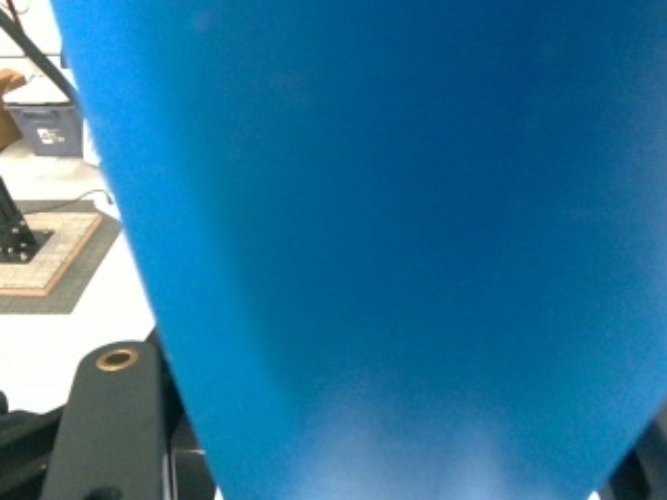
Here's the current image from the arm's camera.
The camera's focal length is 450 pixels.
Input: Find the distance between the point at (63, 117) and the camera.
[1] 3586 millimeters [2] 2144 millimeters
Output: [2] 2144 millimeters
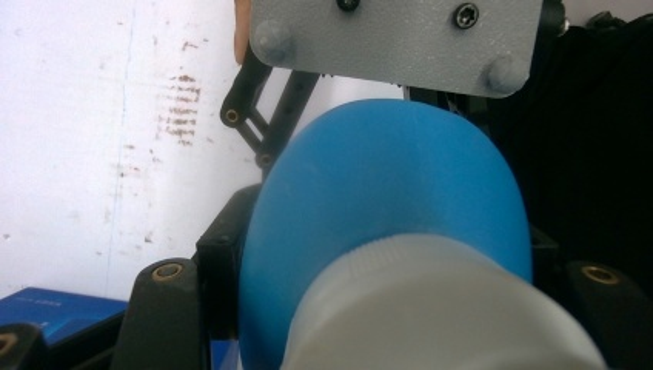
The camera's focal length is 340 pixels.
Input: Find the distance between the point at (582, 313) and the camera.
[1] 69 millimeters [2] 110 millimeters [3] 176 millimeters
Output: [1] 69 millimeters
